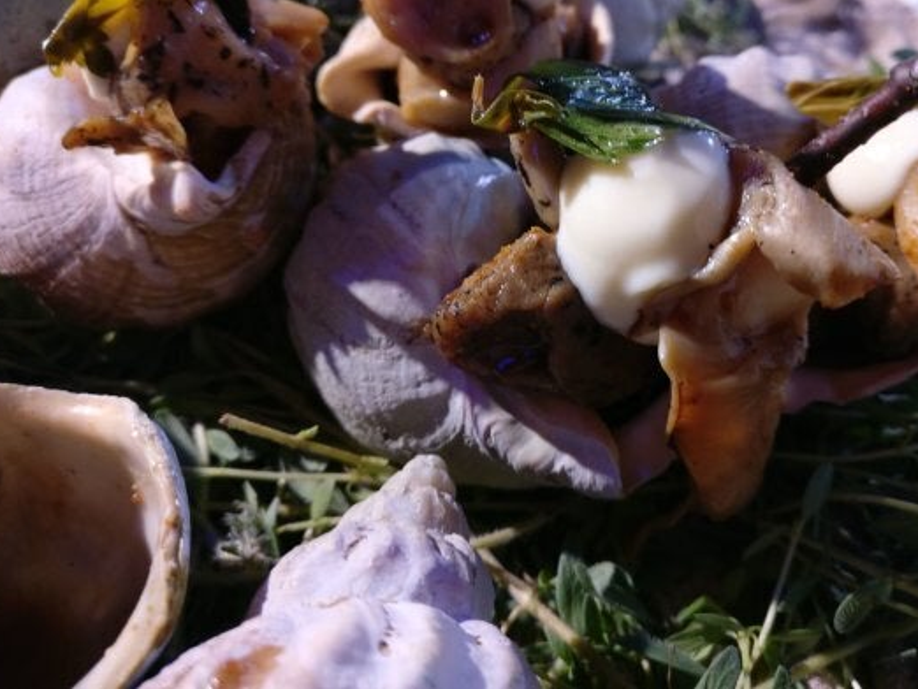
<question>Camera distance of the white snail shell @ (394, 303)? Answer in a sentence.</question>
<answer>The white snail shell @ (394, 303) lies at roughly 250 millimeters from the camera.</answer>
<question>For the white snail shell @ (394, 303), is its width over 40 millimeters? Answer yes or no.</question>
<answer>yes</answer>
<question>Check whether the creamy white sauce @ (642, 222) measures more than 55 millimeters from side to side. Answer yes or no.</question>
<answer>no</answer>
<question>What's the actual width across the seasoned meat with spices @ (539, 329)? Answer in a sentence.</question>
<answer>Side to side, the width of the seasoned meat with spices @ (539, 329) is about 22 millimeters.</answer>
